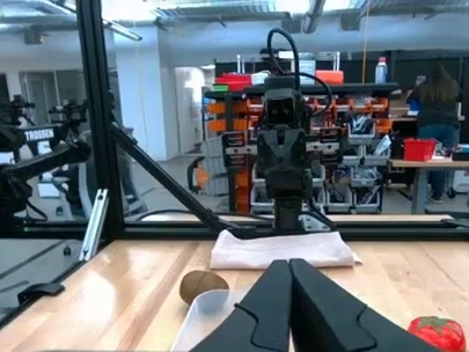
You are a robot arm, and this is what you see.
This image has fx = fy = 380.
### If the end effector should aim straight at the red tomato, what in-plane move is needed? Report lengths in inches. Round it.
7 inches right, 7 inches down

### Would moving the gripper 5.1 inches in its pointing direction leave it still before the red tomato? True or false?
True

